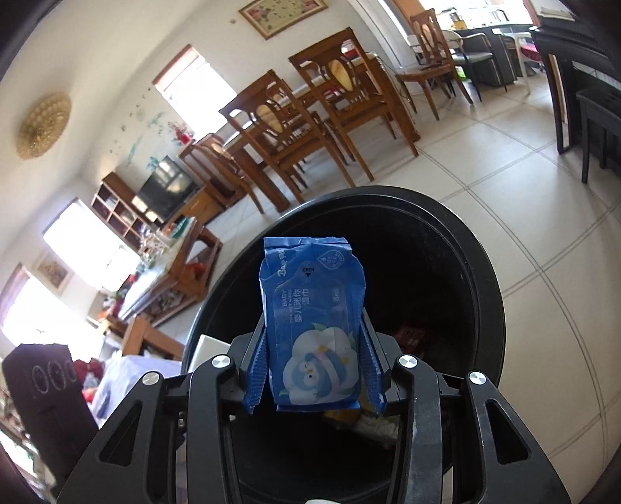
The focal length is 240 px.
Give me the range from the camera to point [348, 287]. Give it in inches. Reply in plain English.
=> The range from the camera to point [348, 287] is 4.5in.
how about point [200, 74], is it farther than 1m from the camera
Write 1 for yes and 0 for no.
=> 1
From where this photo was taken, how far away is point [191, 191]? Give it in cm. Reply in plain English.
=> Point [191, 191] appears at a camera distance of 321.7cm.
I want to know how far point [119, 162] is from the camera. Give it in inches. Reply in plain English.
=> Point [119, 162] sits 116.1in from the camera.
